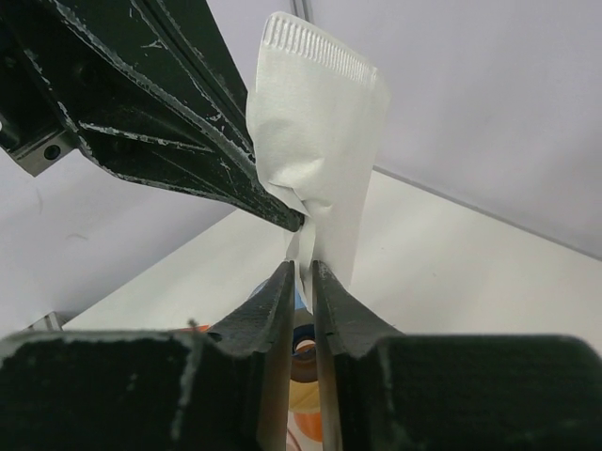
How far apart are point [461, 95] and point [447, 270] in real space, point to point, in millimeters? 292 millimeters
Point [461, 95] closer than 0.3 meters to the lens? no
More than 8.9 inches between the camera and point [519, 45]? yes
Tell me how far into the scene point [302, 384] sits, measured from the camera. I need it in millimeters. 367 millimeters, roughly.
